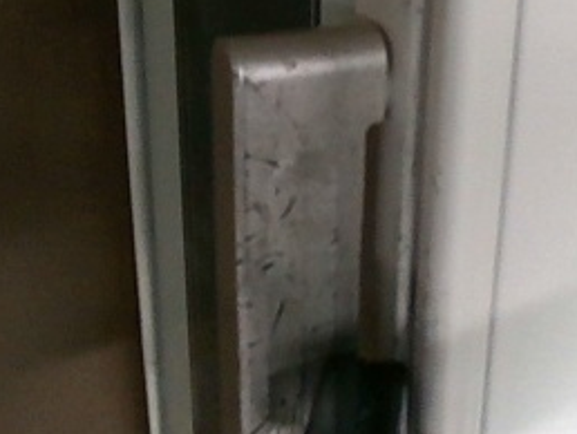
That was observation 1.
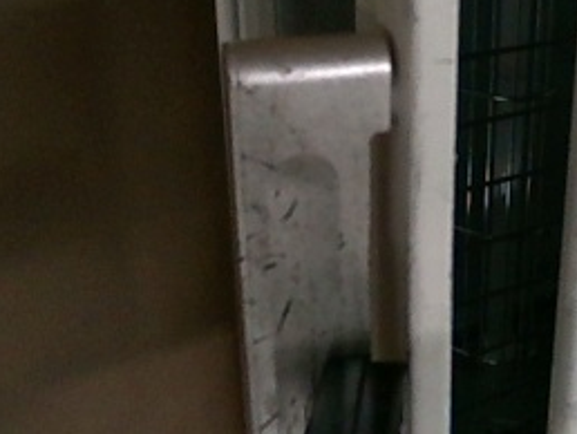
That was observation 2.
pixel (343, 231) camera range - 0.145 metres
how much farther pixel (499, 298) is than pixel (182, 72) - 0.061 metres
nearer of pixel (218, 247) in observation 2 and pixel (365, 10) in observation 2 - Pixel (365, 10) in observation 2
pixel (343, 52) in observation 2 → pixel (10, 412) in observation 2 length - 0.261 metres
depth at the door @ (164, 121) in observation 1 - 0.275 metres
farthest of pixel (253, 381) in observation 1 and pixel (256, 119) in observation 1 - Pixel (253, 381) in observation 1
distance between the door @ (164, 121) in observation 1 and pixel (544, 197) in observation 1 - 0.155 metres
